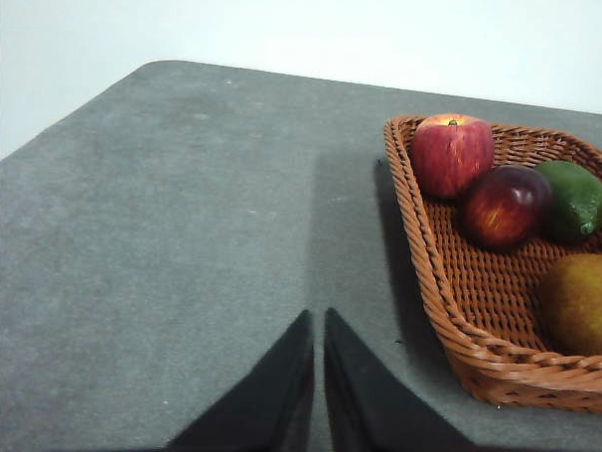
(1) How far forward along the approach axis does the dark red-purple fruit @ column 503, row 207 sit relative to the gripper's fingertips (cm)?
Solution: 19.5
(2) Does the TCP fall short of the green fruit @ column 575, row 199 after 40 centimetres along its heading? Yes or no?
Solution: no
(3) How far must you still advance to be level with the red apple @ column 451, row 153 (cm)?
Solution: 25.0
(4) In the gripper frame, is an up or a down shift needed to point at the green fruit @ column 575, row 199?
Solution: down
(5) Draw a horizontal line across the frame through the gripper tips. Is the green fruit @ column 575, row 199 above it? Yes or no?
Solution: yes
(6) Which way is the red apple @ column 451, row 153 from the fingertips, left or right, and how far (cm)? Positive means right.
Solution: 10.5
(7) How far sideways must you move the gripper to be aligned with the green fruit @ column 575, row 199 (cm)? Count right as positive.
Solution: 19.0
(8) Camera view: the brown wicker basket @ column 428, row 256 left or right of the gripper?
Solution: right
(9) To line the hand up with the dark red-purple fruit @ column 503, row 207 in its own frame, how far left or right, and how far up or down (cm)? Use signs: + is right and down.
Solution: [12.8, 3.6]
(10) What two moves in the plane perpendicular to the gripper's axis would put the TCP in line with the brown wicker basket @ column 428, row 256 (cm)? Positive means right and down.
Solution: [5.9, 3.8]
